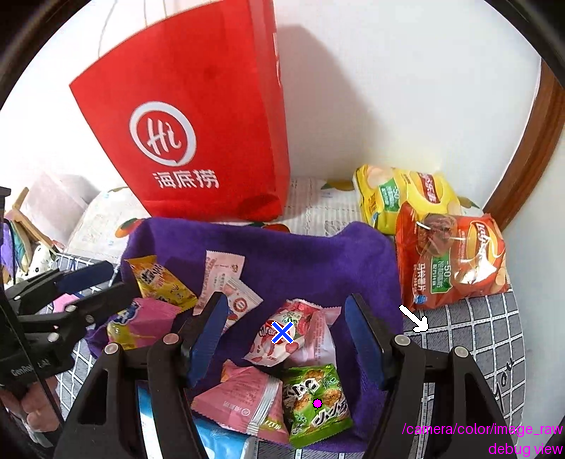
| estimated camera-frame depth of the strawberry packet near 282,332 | 6.8 in |
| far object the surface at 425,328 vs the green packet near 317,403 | the surface at 425,328 |
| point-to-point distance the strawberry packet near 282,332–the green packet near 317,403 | 2.7 in |
